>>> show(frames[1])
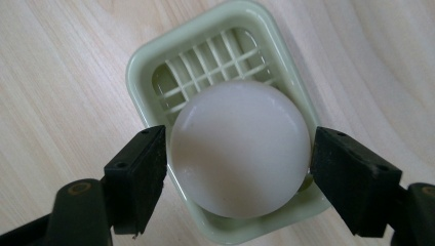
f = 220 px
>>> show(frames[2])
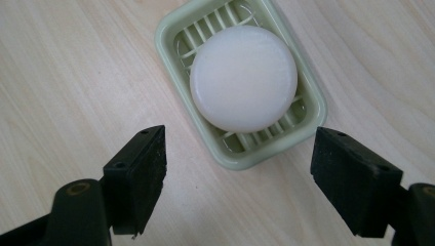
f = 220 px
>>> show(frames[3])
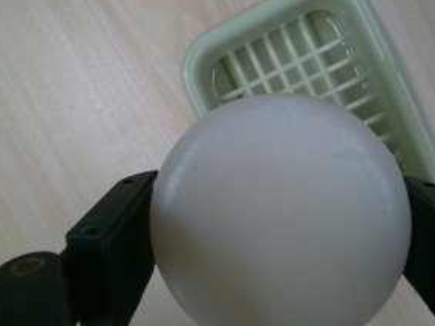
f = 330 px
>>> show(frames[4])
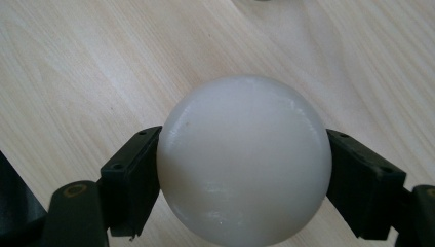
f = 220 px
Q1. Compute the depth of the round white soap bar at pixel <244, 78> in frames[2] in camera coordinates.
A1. 129mm

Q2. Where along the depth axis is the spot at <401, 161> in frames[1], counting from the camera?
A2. 143mm

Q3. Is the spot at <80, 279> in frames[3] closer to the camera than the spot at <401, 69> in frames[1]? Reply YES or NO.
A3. YES

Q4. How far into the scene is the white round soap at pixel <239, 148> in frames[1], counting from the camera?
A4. 76mm

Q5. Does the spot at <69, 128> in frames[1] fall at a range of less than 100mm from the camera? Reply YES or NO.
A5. NO

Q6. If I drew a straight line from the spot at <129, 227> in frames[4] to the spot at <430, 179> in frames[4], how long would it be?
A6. 208mm

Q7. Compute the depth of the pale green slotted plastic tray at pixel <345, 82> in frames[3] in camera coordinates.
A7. 148mm

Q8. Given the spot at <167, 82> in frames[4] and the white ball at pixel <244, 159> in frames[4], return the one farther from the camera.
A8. the spot at <167, 82> in frames[4]

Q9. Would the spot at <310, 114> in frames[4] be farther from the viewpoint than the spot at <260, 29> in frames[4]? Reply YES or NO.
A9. NO

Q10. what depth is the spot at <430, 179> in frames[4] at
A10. 164mm

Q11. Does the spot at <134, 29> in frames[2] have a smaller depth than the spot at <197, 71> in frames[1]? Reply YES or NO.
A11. NO

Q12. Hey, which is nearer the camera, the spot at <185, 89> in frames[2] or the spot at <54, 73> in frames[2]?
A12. the spot at <185, 89> in frames[2]

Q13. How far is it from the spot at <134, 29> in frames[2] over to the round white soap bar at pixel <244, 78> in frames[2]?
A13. 122mm

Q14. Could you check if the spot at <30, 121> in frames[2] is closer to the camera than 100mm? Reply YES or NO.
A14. NO

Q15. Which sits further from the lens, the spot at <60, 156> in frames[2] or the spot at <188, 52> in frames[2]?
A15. the spot at <60, 156> in frames[2]

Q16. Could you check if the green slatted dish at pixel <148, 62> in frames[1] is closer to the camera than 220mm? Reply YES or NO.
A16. YES

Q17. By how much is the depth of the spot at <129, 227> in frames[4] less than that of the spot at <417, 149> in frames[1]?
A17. 72mm

